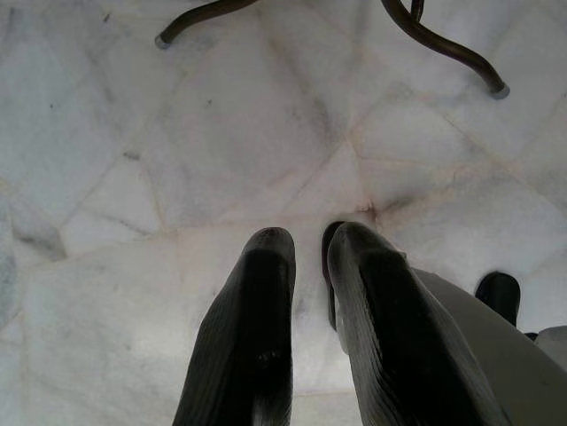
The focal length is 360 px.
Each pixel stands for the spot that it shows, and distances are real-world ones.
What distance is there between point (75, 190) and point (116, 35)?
0.298 metres

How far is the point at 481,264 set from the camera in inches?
24.43

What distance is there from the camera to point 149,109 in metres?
0.667

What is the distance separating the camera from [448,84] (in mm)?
639

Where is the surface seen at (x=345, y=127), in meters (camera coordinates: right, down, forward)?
(0.107, -0.152, 0.647)

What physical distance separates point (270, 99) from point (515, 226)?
48.1cm

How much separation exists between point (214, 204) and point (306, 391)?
36.0cm

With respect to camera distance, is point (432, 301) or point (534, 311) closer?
point (432, 301)

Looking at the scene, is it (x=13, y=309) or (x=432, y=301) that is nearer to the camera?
(x=432, y=301)

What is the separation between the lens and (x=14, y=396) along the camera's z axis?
0.661 metres

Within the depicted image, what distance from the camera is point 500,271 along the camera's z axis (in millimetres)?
618

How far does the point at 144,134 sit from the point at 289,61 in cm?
29.6

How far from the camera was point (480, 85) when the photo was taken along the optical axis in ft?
2.085

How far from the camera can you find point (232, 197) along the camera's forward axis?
0.650m

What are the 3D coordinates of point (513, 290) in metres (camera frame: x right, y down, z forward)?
(0.380, 0.131, 0.603)

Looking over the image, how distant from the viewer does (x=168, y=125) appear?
26.12 inches

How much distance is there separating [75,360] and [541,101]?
3.117ft

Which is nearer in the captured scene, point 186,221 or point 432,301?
point 432,301

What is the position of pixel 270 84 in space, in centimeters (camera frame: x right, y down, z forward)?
(-2.8, -23.0, 65.5)

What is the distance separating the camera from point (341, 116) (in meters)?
0.648

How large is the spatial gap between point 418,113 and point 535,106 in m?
0.201
